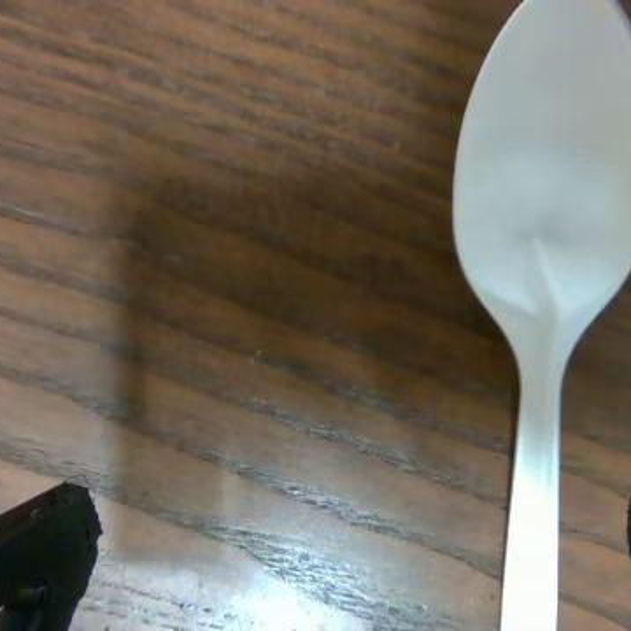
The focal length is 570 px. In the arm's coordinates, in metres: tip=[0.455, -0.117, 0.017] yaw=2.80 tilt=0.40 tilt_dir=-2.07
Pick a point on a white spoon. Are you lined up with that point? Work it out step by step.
White spoon: pixel (556, 146)
Going straight down, the gripper lands at: (344, 469)
Error right in the picture ≈ 0.037 m
Error up in the picture ≈ 0.063 m
Picture right, in the arm's axes = (cos(yaw), sin(yaw)) = (cos(2.80), sin(2.80)) = (-0.942, 0.335)
Picture up, in the arm's axes = (-sin(yaw), cos(yaw)) = (-0.335, -0.942)
Move = error right × picture right + error up × picture up = 0.037 × (-0.942, 0.335) + 0.063 × (-0.335, -0.942) = (-0.056, -0.047) m
Target = tip + move = (0.455, -0.117) + (-0.056, -0.047) = (0.399, -0.164) m
Length of the move = √((-0.056)² + (-0.047)²) = 0.073 m
Lined up (within 0.02 m)? 0.073 ≥ 0.02, so no
